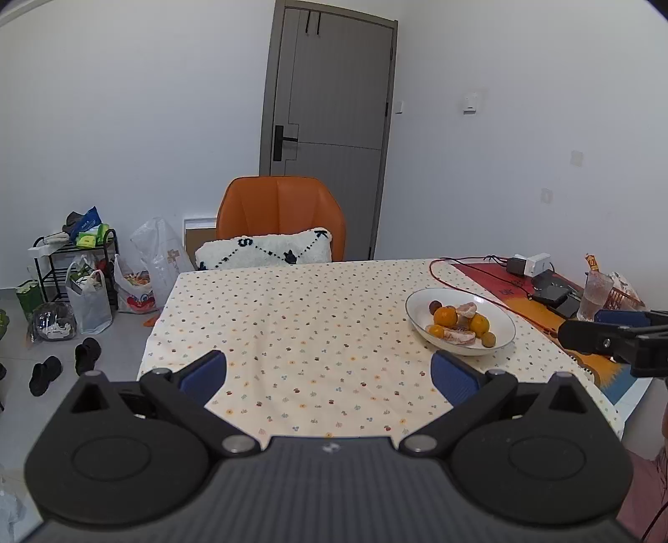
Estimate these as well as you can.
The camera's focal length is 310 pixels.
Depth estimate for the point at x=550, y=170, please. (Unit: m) 0.91
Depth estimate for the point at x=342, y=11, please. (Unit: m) 1.57
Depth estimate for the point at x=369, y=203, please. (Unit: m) 2.27
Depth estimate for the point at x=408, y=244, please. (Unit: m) 1.95
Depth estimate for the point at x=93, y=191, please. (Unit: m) 1.57
